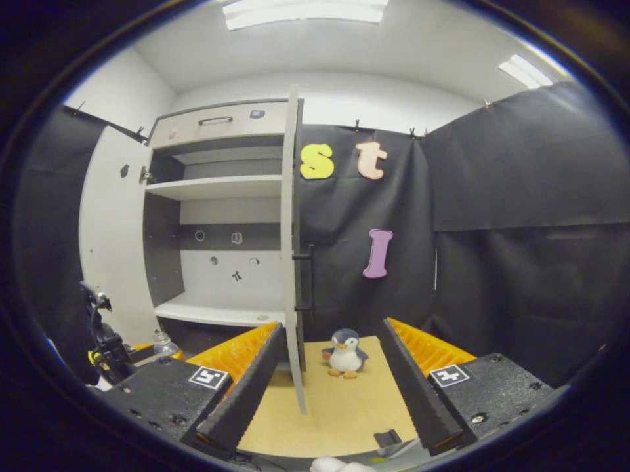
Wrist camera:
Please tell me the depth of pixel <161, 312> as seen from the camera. I'd estimate 496 millimeters.
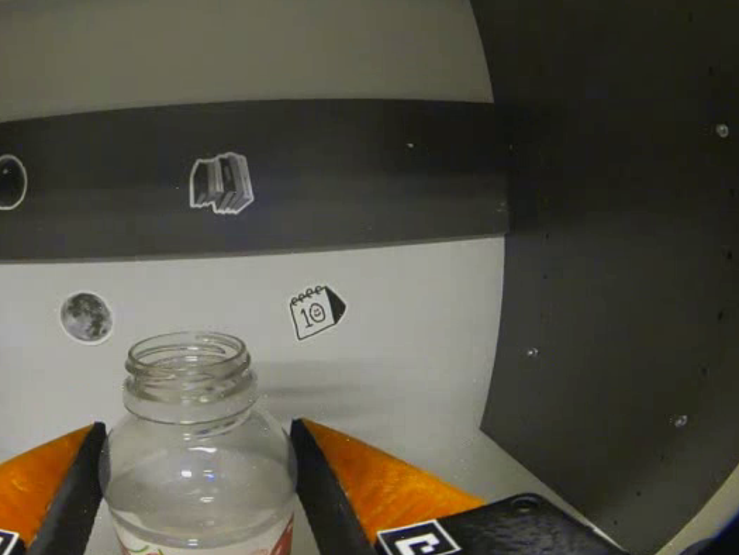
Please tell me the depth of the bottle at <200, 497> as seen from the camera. I'd estimate 102 millimeters.
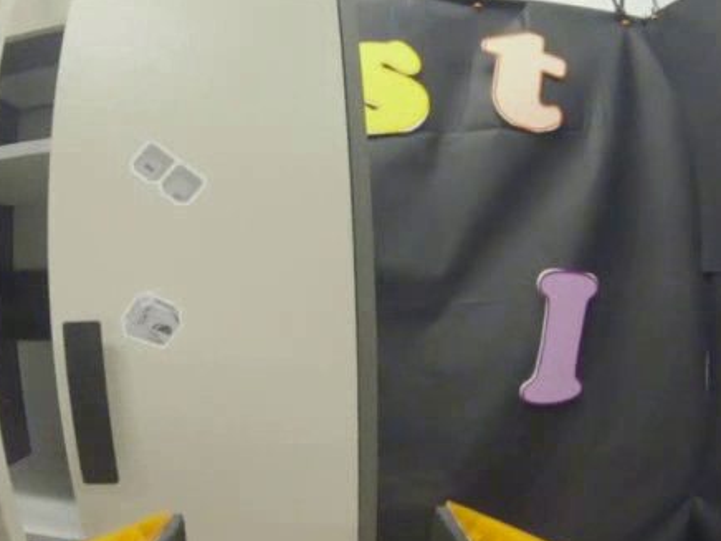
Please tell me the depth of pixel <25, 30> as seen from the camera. I'd estimate 413 millimeters.
